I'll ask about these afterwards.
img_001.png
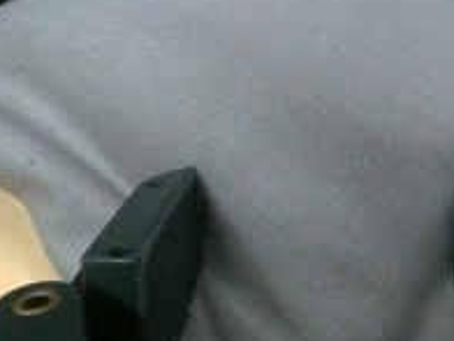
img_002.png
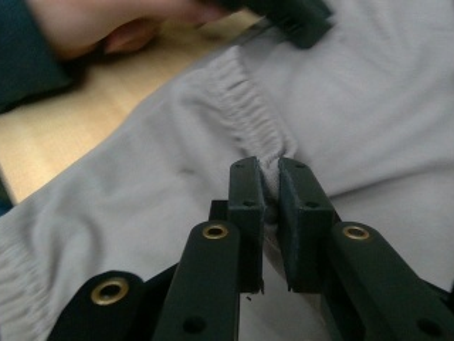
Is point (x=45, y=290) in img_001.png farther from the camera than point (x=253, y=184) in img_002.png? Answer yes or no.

no

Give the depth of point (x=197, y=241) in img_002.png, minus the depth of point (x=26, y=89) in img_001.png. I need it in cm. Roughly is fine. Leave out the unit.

-5

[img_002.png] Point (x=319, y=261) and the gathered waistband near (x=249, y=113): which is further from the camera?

gathered waistband near (x=249, y=113)

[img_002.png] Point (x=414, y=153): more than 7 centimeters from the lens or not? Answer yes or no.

yes

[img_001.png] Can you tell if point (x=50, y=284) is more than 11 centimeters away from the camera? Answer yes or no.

no

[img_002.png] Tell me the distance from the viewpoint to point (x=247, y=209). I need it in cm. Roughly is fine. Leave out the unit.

8

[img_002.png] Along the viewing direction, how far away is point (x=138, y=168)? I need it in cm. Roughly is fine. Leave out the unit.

17

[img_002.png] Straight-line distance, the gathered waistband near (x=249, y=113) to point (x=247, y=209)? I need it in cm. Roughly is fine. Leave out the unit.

9

